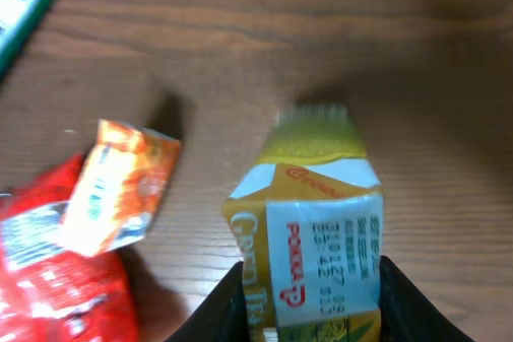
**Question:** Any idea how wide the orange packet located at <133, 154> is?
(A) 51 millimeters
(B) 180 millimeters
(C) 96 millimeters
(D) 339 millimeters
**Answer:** A

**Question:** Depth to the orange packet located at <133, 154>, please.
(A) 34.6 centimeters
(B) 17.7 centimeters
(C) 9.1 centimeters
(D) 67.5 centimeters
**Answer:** B

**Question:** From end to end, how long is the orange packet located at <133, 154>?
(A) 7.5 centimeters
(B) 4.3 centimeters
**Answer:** A

